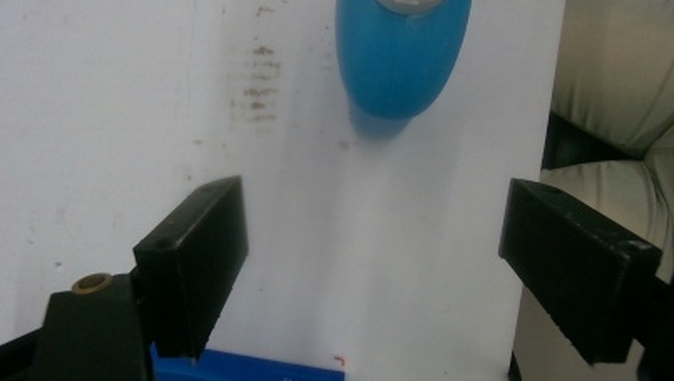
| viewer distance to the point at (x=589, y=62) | 40.3 cm |
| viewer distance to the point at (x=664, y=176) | 41.1 cm |
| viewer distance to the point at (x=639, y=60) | 38.7 cm |
